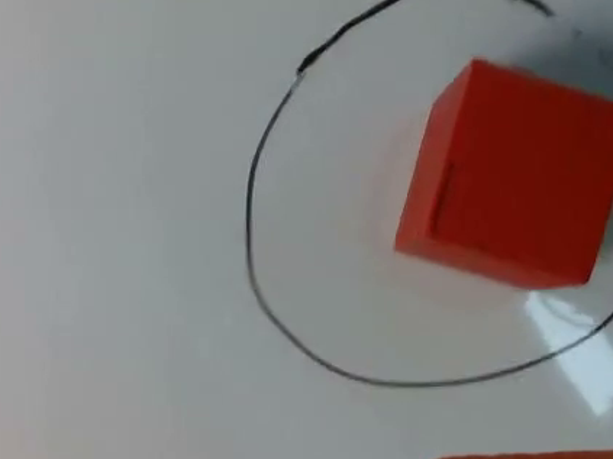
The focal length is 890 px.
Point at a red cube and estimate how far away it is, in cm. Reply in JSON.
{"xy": [523, 152], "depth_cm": 24.3}
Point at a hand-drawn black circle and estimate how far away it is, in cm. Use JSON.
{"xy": [442, 384], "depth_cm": 29.9}
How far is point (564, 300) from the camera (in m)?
0.301
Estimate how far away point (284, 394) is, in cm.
29.5
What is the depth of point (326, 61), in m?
0.295
